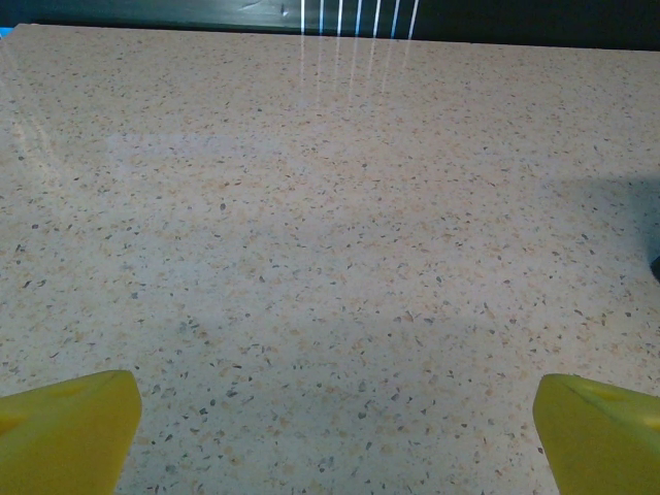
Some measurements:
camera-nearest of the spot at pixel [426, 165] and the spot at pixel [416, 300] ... The spot at pixel [416, 300].
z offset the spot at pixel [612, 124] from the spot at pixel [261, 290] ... 12.3 centimetres.
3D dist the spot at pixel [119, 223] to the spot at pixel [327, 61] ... 23.8 centimetres.
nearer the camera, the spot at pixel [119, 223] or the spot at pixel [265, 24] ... The spot at pixel [119, 223].
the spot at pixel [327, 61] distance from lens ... 36.0 centimetres.
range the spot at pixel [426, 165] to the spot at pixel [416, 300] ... 11.0 centimetres.
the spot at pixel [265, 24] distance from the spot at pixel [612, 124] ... 32.5 centimetres.
